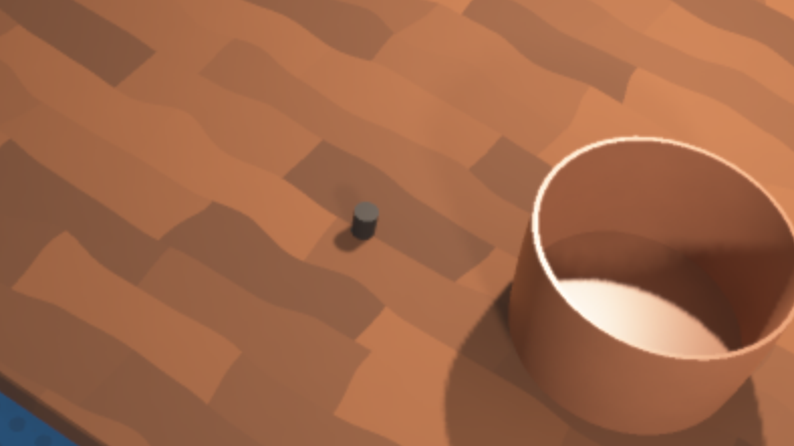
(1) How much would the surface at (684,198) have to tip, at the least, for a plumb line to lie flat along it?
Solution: about 3 deg
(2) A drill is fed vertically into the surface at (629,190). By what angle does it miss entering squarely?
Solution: about 87 deg
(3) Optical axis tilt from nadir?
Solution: about 39 deg
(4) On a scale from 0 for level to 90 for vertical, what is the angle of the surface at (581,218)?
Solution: about 85 deg
